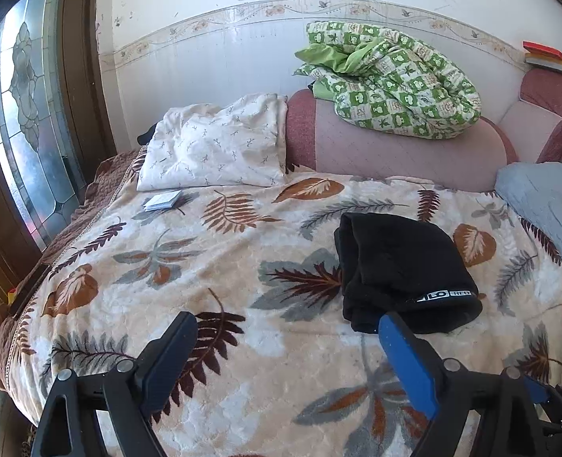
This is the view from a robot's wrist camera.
Say whether pixel (x=180, y=440) sits closer to the lens than the leaf-print blanket at (x=195, y=280) does.
a. Yes b. No
Answer:
a. Yes
Say whether the headboard at (x=401, y=154) sits closer to the lens than pixel (x=454, y=116) does.
a. No b. Yes
Answer:
a. No
Say whether pixel (x=212, y=130) sits closer to the lens than pixel (x=213, y=345) does.
a. Yes b. No
Answer:
b. No
Say whether pixel (x=285, y=75) sits closer to the lens than pixel (x=456, y=273) does.
a. No b. Yes
Answer:
a. No
